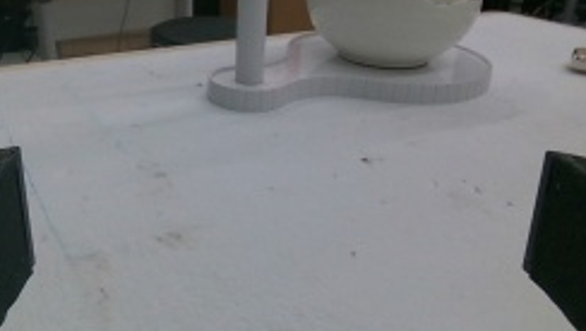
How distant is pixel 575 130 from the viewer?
1.220 feet

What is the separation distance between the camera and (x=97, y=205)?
0.773ft

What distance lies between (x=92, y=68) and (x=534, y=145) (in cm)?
32.7

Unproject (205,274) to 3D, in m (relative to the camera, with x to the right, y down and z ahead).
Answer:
(-0.035, 0.042, 0.202)

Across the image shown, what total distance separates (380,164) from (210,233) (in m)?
0.116

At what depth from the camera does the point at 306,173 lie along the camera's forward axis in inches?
11.11

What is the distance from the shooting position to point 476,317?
19.8cm

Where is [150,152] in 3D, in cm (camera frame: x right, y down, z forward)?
(-8.1, -0.7, 28.8)

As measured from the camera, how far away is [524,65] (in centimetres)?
50.6

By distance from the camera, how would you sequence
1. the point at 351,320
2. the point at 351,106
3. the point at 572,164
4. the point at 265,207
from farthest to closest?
the point at 351,106, the point at 265,207, the point at 351,320, the point at 572,164

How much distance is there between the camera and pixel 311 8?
16.20 inches

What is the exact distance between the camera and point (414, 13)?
1.228 feet

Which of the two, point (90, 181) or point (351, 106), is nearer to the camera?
point (90, 181)

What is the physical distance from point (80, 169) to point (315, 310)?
0.487 ft

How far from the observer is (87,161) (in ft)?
0.885

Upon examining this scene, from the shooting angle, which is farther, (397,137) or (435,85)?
(435,85)

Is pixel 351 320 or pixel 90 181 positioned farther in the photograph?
pixel 90 181

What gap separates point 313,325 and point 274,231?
5.5 cm

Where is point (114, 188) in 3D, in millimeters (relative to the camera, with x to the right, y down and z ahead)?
(-89, 11, 250)

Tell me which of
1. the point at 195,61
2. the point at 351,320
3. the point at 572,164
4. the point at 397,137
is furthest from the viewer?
the point at 195,61

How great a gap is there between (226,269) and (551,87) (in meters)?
0.356

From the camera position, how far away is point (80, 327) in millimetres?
170

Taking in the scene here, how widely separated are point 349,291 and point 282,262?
2.9 centimetres
